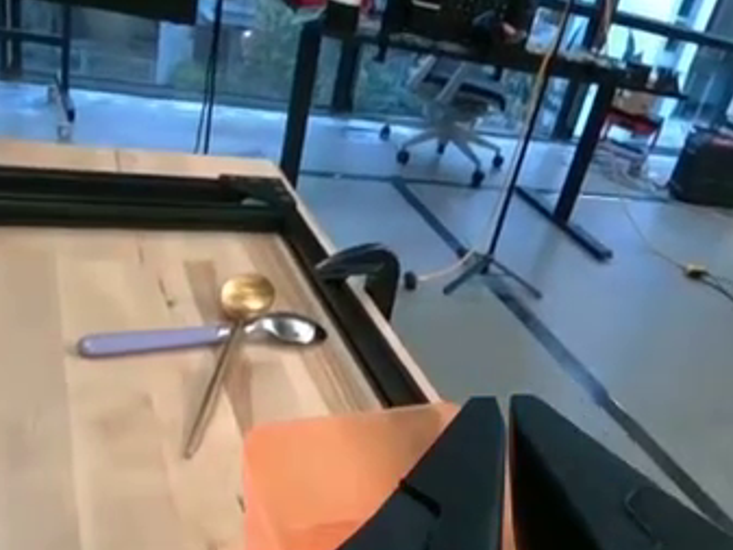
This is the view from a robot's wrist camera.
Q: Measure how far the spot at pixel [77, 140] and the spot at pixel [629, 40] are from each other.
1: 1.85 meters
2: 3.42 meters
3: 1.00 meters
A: 2: 3.42 meters
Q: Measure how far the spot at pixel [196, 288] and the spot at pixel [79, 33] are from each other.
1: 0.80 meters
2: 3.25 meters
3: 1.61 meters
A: 2: 3.25 meters
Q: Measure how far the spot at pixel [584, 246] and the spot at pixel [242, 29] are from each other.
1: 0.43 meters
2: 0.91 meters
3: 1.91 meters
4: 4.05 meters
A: 3: 1.91 meters
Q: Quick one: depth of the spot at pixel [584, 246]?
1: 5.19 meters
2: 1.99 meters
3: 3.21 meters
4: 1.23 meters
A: 3: 3.21 meters
